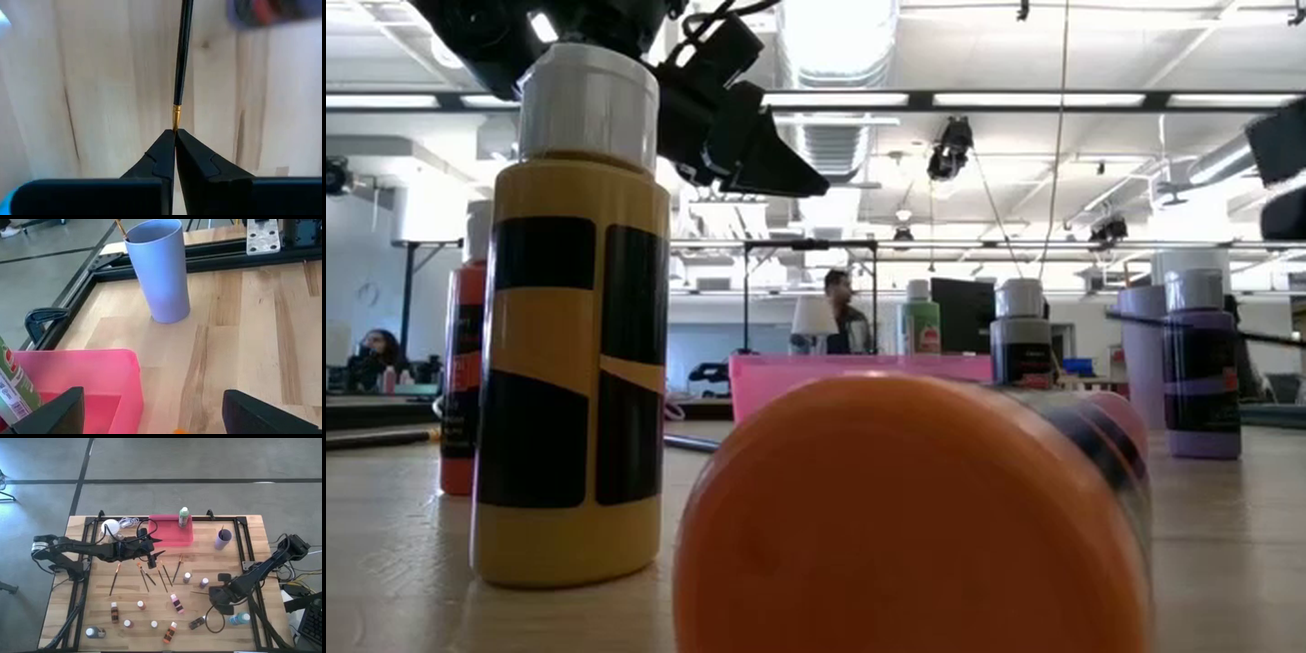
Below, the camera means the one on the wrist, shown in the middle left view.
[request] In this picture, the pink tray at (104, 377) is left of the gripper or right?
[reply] left
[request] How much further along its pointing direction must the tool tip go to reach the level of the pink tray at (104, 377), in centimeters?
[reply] 23.7
